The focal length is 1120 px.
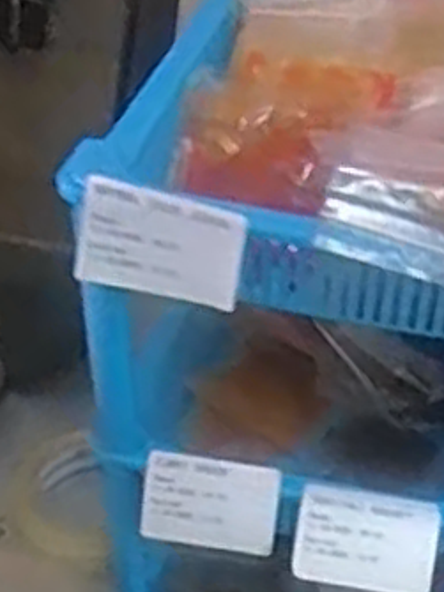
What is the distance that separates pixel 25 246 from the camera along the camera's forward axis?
1.048 meters

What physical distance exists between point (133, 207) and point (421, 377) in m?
0.224

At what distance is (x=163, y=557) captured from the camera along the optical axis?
642mm

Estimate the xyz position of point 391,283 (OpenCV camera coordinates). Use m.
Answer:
(0.066, -0.005, 0.430)

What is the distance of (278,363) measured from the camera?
2.019 ft

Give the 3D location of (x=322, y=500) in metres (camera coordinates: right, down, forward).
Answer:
(0.044, 0.090, 0.482)

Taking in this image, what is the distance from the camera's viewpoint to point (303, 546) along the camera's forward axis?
47.8 cm

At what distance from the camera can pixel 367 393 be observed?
59.2 centimetres

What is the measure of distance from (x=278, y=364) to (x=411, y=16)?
197 mm

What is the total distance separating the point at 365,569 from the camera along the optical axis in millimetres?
473

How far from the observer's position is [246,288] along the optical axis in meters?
0.453

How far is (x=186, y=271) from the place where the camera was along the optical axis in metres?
0.426

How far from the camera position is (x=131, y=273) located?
16.89 inches

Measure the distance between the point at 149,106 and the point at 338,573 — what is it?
0.220m

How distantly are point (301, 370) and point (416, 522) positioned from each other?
0.158 m

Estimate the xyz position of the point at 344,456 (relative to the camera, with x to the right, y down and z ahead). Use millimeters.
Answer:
(66, 87, 596)
